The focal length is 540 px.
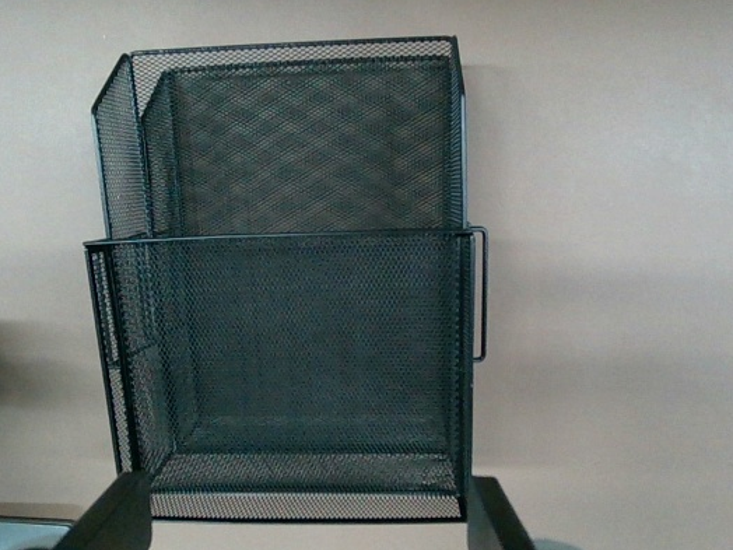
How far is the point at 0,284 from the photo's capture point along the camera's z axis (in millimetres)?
506

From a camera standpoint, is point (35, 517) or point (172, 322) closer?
point (172, 322)

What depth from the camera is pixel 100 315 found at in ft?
1.18

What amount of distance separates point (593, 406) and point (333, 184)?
0.32 m

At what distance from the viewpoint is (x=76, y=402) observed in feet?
1.71

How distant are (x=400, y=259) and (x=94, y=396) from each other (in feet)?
1.08

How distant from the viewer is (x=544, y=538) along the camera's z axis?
0.53 meters

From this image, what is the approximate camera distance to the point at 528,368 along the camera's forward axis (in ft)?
1.64

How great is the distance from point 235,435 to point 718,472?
0.46 meters

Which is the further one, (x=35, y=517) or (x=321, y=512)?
(x=35, y=517)

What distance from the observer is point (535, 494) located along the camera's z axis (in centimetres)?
51.9

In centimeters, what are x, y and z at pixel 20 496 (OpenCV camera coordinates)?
(-36.0, 23.0, 54.0)

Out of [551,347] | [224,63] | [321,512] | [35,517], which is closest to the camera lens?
[321,512]

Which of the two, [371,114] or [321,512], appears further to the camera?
[371,114]

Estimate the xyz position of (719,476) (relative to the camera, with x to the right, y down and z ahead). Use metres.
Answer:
(0.333, 0.190, 0.510)

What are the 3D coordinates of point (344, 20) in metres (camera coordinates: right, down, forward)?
(-0.018, -0.213, 0.458)

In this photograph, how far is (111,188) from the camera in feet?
1.21

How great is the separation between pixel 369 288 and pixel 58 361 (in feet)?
1.03

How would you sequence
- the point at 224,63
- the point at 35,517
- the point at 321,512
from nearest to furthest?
the point at 321,512
the point at 224,63
the point at 35,517

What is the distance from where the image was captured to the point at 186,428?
48.3cm

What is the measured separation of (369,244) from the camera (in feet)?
1.58

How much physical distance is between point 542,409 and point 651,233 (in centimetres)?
18.5

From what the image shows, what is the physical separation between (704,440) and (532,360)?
0.18 metres
